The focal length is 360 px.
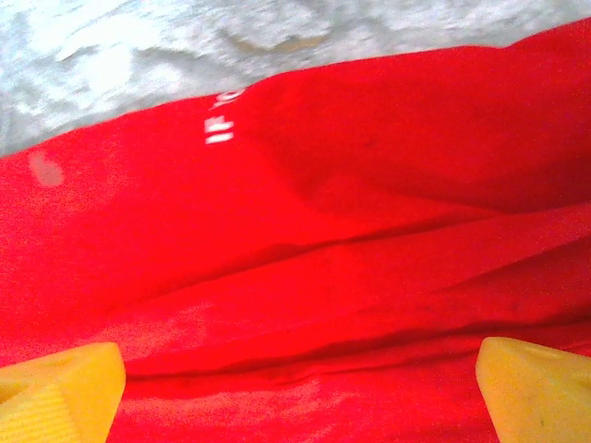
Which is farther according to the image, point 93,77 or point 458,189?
point 93,77

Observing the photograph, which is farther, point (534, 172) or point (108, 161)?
point (108, 161)

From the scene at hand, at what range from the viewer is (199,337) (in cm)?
15.3

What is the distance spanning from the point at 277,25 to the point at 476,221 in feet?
0.31

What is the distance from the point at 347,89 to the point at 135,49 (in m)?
0.09

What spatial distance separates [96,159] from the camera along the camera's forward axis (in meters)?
0.15

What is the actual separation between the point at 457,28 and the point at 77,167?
15.9 cm

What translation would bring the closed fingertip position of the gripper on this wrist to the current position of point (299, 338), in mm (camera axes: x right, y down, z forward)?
(0, 12, 53)

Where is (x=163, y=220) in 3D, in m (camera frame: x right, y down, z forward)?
(-0.056, -0.001, 0.151)

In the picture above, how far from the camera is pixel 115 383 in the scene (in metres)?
0.09

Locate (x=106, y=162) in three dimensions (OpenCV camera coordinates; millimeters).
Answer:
(-82, -25, 154)

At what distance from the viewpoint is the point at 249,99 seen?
124 millimetres

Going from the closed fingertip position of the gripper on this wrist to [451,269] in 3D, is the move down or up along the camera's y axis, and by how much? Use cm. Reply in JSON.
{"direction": "up", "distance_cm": 2.0}

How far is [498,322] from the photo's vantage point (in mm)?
121

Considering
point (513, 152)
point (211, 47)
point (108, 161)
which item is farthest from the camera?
point (108, 161)

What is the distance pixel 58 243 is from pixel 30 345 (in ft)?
0.23

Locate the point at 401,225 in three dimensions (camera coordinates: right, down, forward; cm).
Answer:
(3.6, 0.1, 12.3)

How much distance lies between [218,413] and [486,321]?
0.12 m

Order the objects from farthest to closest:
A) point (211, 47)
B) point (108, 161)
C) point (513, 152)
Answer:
point (108, 161) > point (211, 47) > point (513, 152)

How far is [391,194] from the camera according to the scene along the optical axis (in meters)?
0.12

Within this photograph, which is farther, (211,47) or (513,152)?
(211,47)

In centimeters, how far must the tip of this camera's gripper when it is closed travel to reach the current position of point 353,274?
4.3

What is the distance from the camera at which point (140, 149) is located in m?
0.15

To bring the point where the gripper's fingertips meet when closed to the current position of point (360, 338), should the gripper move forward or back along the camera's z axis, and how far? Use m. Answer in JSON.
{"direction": "forward", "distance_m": 0.045}

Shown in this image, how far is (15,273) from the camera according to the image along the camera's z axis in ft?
0.61

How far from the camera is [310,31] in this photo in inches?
4.75

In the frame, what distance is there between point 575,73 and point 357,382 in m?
0.12
